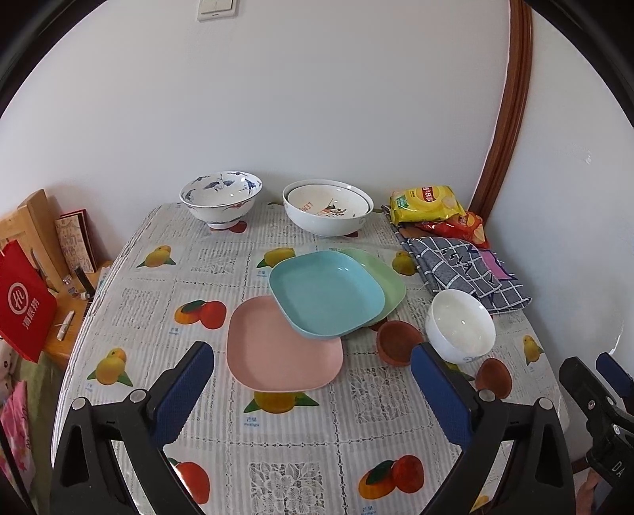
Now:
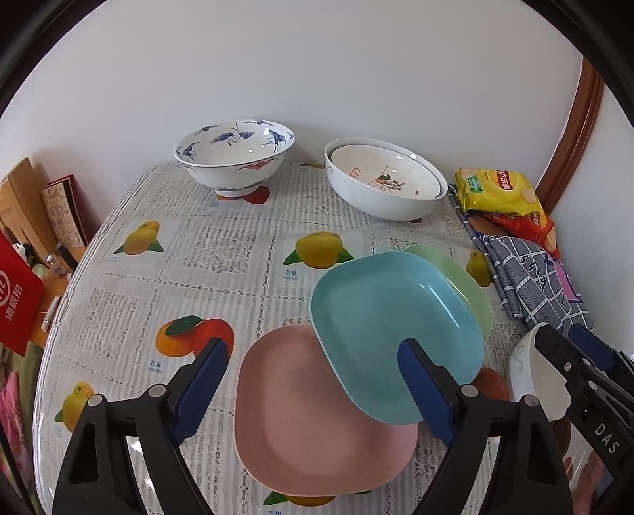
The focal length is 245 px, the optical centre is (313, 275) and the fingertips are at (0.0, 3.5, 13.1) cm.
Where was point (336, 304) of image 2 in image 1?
[286, 282]
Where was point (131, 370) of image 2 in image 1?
[156, 335]
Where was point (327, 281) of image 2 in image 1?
[280, 268]
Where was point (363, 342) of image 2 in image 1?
[304, 303]
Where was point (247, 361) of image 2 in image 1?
[233, 319]
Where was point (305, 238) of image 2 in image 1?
[270, 251]
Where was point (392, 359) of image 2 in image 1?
[323, 311]
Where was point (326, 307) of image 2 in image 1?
[280, 284]
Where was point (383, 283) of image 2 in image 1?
[316, 269]
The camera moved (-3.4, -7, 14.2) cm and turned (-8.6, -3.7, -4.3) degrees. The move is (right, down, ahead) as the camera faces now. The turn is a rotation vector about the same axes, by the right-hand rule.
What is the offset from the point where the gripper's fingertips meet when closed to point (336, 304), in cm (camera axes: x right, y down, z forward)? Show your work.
In image 1: (286, 282)
Lens distortion: small
Without the rotation = (286, 282) rotated by (8.6, 3.7, 4.3) degrees = (303, 244)
Disparity in y = 244 - 304 = -60 px
Pixels from centre = 244 - 275 = -31 px
Depth = (focal length * move down - pixels from centre * move ahead) / disparity = (245 * (-7) - (-31) * 14.2) / (-60) = (-1715 - (-440.2)) / (-60) = -1274.8 / (-60) = 21.2 cm
Right of the camera = (x - centre x) * depth / focal length = (336 - 313) * 21.2 / 245 = 2.0 cm
Down from the camera = (y - centre y) * depth / focal length = (304 - 275) * 21.2 / 245 = 2.5 cm
Offset = (right, down, depth) - fingertips = (2.0, 2.5, 21.2) - (0.0, 3.5, 13.1) = (2.0, -1.0, 8.1) cm
Between the fingers? no
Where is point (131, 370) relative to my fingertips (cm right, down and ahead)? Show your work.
In image 1: (156, 335)
Lens distortion: too large to triangulate
Estimated depth: about 17.8 cm
Right of the camera: about -18.0 cm
Down from the camera: about 9.4 cm
Offset = (right, down, depth) - fingertips = (-18.0, 9.4, 17.8) - (0.0, 3.5, 13.1) = (-18.0, 5.9, 4.7) cm
Between the fingers? no
